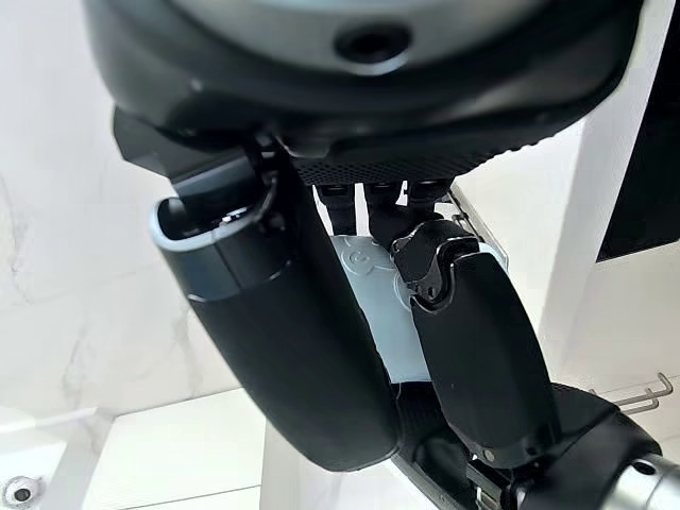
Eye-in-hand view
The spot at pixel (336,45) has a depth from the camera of 44 mm.
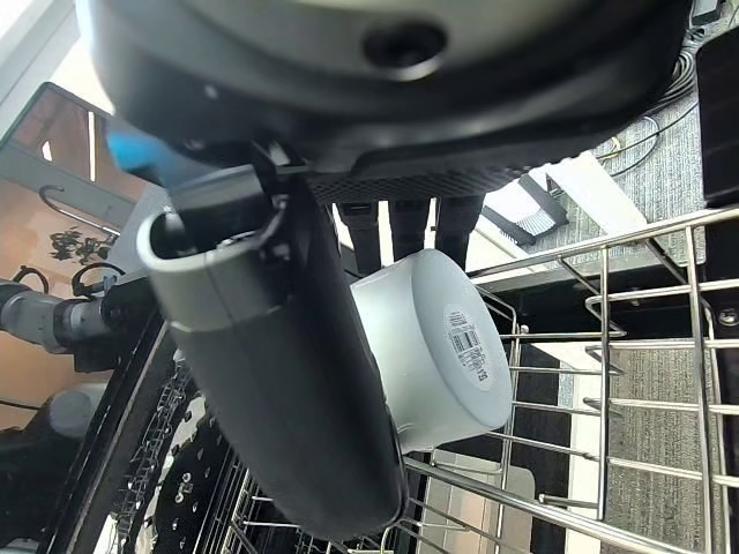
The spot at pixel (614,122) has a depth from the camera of 57 mm.
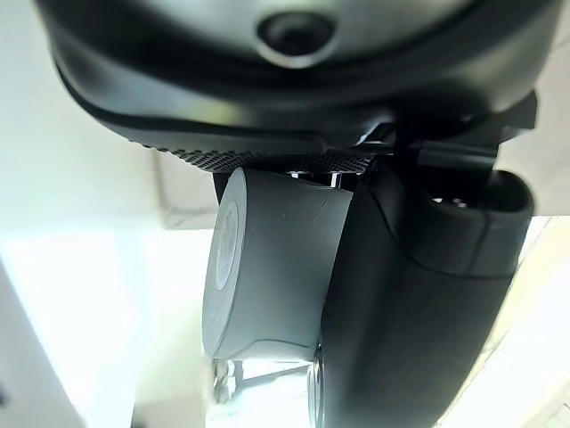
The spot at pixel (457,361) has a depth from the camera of 64 mm.
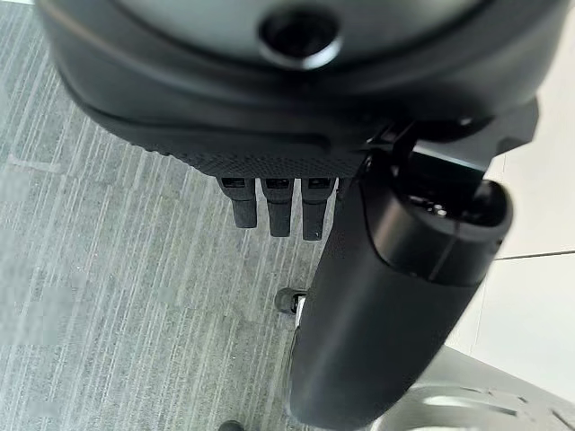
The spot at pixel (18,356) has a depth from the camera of 547 mm.
